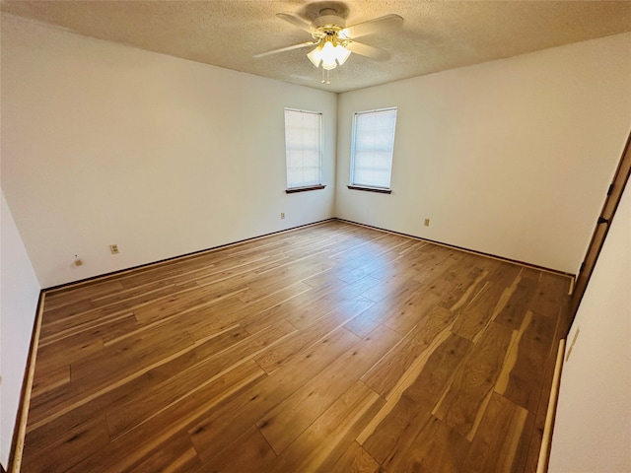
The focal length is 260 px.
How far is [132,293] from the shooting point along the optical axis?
8.38ft

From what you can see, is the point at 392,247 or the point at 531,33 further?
the point at 392,247

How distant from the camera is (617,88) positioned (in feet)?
7.64

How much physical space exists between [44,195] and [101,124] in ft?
2.75

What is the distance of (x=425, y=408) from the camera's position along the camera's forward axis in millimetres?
1422

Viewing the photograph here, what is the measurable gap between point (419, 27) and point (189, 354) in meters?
3.12

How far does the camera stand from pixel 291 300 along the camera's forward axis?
2449 millimetres

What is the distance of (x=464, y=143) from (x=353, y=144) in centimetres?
183

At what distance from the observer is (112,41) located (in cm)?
244

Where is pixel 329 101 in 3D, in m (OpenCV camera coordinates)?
(0.25, -2.35, 4.48)

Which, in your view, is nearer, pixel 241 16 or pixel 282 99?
pixel 241 16

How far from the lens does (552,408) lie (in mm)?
1390

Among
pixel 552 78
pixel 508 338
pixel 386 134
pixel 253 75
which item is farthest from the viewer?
pixel 386 134

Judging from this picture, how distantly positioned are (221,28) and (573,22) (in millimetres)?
2826

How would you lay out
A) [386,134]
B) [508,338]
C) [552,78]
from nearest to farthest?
[508,338], [552,78], [386,134]

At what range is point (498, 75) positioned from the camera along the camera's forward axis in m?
2.91

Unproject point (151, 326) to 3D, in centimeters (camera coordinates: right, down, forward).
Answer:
(-133, 73, 207)

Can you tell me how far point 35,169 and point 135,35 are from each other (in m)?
1.50

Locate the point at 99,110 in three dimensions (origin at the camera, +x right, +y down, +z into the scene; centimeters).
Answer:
(-211, -122, 250)

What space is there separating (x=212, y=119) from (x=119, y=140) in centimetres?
105

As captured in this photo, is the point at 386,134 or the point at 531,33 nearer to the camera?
the point at 531,33

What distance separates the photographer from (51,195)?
2.41 meters

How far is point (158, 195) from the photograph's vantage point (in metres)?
3.03
